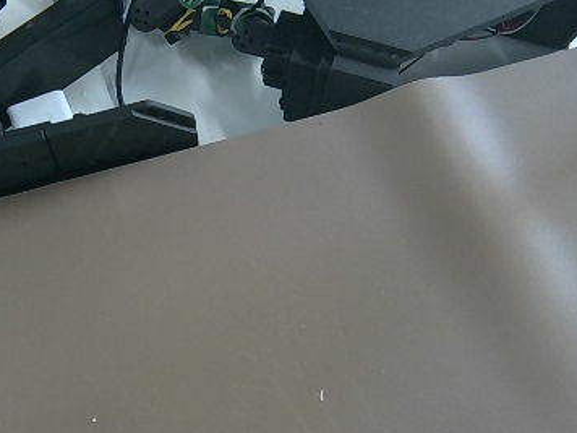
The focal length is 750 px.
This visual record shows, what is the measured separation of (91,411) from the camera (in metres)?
0.468

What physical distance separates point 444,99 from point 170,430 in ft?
1.046

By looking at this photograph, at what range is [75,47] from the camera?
0.673m

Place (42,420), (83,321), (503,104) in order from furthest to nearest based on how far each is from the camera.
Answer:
(503,104) > (83,321) > (42,420)

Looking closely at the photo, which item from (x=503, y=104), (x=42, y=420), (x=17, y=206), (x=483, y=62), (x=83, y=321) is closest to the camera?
(x=42, y=420)

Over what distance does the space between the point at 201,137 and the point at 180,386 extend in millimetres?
274

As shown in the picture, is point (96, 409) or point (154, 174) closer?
point (96, 409)

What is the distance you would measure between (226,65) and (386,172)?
23.5 centimetres

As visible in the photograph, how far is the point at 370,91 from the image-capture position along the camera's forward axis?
603 mm

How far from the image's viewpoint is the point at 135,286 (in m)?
0.509

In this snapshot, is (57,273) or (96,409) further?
(57,273)

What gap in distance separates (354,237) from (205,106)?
23.5cm

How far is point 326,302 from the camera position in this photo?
0.515 m

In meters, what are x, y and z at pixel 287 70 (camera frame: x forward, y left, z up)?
(0.632, 0.001, 0.120)

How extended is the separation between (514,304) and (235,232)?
0.194m

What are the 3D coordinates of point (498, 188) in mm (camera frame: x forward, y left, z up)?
(564, -149, 19)

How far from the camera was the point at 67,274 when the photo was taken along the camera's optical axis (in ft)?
1.668

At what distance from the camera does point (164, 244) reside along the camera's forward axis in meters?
0.524

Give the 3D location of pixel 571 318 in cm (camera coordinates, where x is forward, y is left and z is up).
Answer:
(52.4, -18.7, -6.9)

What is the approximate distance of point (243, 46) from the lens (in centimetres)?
66.3

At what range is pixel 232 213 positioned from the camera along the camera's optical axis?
539 millimetres

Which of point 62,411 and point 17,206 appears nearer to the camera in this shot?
point 62,411

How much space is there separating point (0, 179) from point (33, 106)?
152mm
